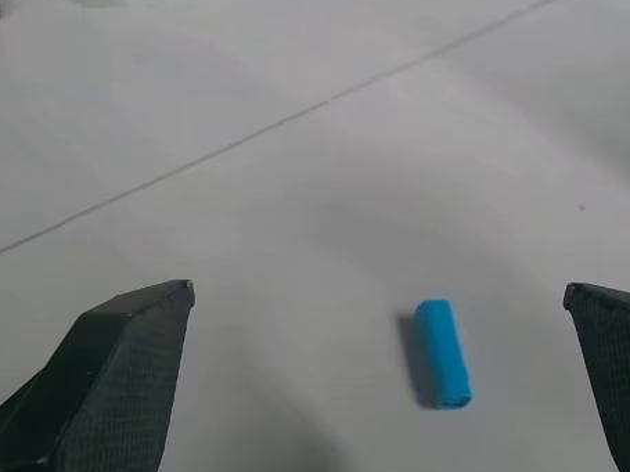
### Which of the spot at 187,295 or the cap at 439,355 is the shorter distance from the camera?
It looks like the spot at 187,295 is nearer.

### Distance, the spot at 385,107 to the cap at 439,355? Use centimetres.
Around 13.5 centimetres, point to point.

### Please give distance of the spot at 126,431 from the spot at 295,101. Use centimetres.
Roughly 19.9 centimetres in a straight line.

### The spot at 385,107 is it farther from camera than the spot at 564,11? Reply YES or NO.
NO.

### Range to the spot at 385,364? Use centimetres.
Roughly 16.0 centimetres.

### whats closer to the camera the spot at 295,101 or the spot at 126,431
The spot at 126,431 is nearer.

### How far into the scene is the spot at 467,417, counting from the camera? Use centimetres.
Looks like 14.8 centimetres.

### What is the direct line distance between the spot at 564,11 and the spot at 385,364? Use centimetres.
roughly 27.2 centimetres

